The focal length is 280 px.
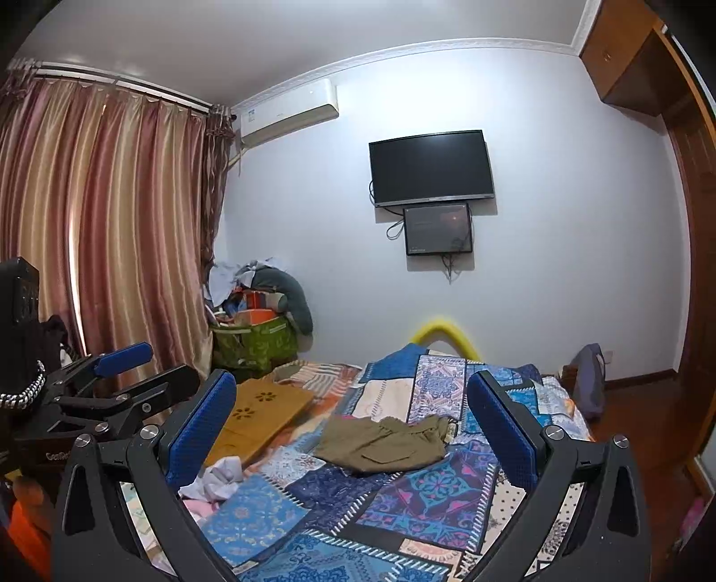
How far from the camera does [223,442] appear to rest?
65.8cm

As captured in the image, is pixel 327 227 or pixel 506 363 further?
pixel 327 227

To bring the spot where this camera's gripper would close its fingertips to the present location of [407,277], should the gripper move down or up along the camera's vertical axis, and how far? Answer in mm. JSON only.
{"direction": "up", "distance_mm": 159}

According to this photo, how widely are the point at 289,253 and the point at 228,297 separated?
545 millimetres

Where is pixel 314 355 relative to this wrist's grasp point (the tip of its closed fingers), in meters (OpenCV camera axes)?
(-0.257, 0.384, 1.849)

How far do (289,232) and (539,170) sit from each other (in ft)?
5.67

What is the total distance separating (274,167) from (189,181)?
672 mm

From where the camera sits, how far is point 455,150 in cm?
136.4

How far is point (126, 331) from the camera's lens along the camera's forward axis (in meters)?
1.18

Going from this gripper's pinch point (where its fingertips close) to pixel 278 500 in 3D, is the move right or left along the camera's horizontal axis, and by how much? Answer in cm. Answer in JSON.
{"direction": "left", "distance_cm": 14.1}

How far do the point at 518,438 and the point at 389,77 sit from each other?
2119 millimetres

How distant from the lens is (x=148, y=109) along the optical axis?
1244mm

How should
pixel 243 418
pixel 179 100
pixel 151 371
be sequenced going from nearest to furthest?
pixel 243 418, pixel 151 371, pixel 179 100

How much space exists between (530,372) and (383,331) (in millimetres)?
1017

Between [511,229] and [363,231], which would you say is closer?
[511,229]

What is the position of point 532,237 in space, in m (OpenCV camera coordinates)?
(1.063, -0.349, 1.336)

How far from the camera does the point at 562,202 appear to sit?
4.008 ft

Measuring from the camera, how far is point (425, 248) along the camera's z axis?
1.53 metres

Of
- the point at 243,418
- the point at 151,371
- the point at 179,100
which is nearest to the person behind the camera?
the point at 243,418

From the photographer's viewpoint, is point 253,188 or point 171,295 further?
point 253,188

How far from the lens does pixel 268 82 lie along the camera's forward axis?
5.595 feet

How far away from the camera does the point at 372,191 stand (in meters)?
1.65

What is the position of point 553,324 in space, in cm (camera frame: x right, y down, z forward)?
(124.0, 16.6, 134.6)

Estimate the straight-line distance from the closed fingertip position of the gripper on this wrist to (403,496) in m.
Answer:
0.40

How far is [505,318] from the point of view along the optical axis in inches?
57.69

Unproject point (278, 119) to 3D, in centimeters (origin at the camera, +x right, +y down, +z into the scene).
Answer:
(-53.0, -131.5, 169.2)

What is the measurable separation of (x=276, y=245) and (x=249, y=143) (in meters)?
0.94
